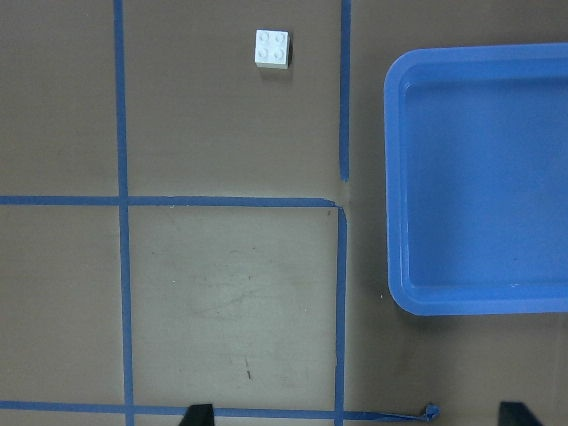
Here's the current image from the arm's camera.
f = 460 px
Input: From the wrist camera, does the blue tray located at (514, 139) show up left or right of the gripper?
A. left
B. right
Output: B
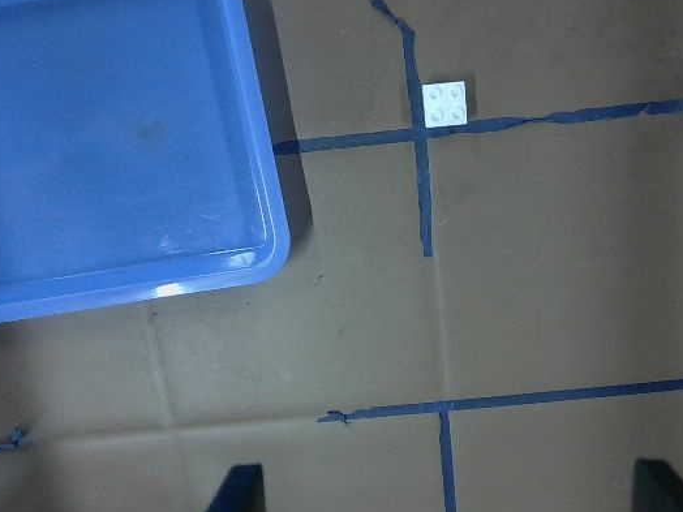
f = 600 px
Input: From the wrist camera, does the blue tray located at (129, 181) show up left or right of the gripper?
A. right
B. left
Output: B
